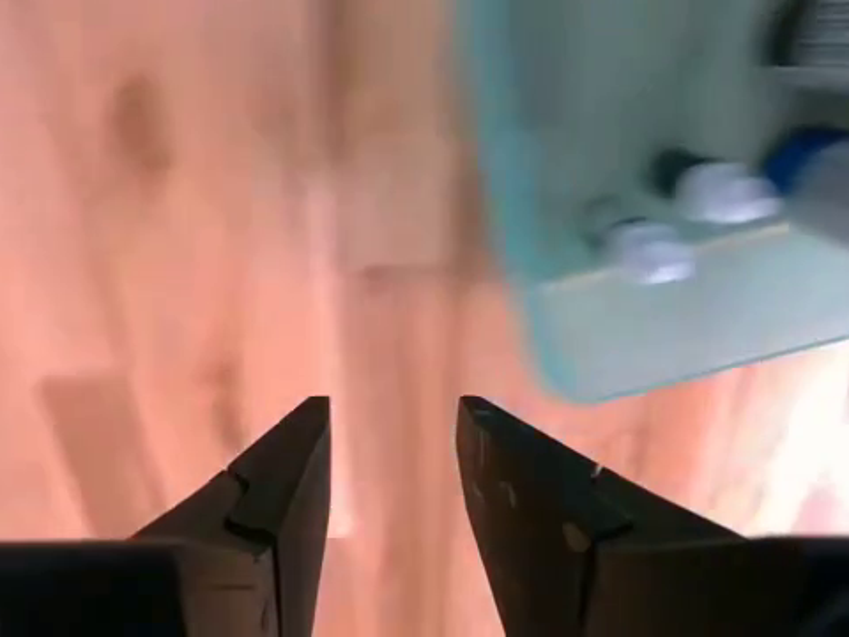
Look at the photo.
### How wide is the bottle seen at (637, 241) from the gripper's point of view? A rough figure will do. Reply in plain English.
The bottle seen at (637, 241) is approximately 1 in in width.

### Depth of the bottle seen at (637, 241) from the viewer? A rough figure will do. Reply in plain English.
Looking through the camera, the bottle seen at (637, 241) is about 9 in away.

